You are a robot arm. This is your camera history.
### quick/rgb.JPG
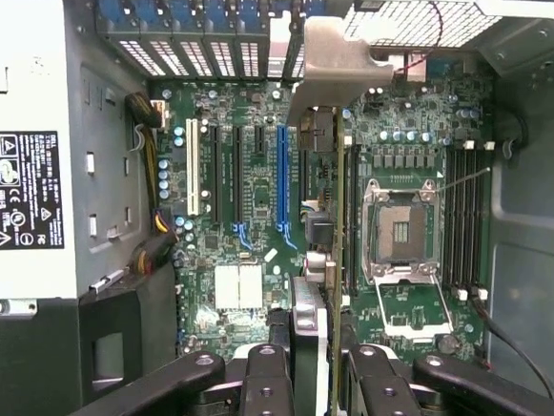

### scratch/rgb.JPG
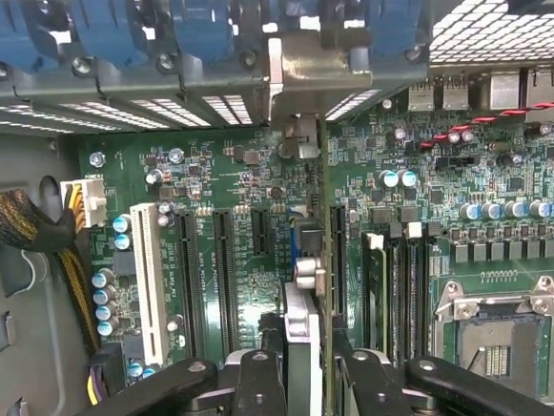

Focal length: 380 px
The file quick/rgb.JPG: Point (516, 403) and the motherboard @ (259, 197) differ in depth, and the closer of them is point (516, 403).
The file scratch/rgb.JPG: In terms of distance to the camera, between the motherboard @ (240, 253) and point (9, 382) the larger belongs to the motherboard @ (240, 253).
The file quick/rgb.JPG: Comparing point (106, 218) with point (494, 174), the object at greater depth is point (494, 174).
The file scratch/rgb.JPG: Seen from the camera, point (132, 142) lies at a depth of 20 centimeters.
